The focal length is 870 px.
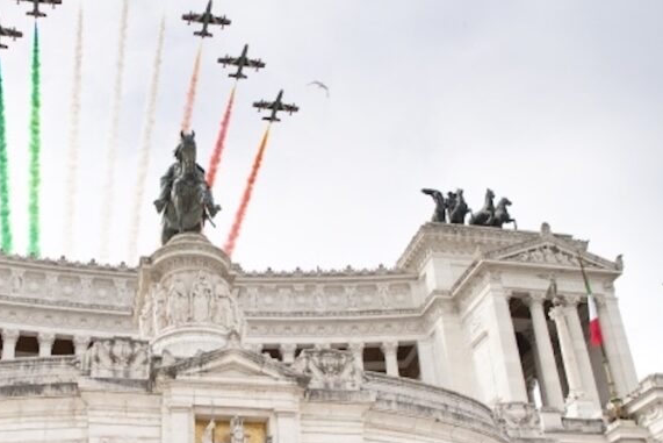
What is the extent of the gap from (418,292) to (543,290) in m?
9.23

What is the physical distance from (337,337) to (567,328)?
1582 centimetres

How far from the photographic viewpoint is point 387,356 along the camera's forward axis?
6288cm

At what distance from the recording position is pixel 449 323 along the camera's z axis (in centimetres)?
6209

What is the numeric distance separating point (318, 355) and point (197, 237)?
7.43m

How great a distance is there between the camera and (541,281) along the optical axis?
6125 centimetres

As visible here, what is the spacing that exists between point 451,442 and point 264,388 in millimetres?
5539

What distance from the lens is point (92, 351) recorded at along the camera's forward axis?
20.1m

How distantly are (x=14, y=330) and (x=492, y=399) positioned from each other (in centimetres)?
3230

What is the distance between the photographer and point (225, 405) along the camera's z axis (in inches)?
779

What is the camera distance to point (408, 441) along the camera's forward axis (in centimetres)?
2178

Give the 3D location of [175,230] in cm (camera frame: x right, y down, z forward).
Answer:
(-517, 30, 2855)

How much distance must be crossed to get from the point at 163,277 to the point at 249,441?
882 cm

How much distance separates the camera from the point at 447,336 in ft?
202

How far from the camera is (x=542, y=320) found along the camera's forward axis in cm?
6001

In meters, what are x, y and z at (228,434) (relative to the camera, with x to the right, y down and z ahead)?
(-2.36, 4.90, 19.58)

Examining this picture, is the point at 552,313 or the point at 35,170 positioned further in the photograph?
the point at 35,170

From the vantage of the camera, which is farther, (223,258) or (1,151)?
(1,151)

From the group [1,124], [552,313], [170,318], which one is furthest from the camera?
[1,124]

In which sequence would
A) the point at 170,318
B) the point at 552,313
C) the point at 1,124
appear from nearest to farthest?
the point at 170,318 < the point at 552,313 < the point at 1,124

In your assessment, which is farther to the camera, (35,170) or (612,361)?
(35,170)

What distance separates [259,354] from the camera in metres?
21.0

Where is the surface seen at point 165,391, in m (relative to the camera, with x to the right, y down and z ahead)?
(-3.84, 3.93, 19.64)
